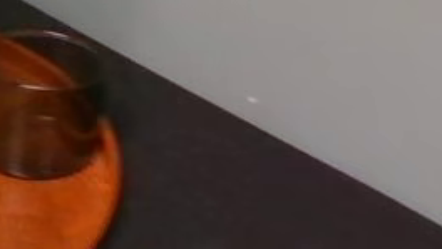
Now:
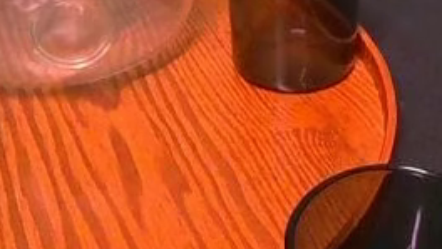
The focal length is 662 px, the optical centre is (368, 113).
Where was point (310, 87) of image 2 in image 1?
[44, 175]
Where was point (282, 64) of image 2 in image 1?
[17, 149]
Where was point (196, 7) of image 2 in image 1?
out of view
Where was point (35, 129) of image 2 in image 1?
out of view
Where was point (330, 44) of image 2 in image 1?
[68, 137]
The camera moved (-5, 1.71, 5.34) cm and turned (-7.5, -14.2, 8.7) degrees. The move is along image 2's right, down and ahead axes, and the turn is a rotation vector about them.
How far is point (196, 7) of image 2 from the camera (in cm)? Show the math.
Same point in image 1: out of view, so can't triangulate
Depth by eye ≈ 39.9 cm
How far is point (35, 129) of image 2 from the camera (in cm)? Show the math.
Same point in image 1: out of view, so can't triangulate
Depth by eye ≈ 29.6 cm
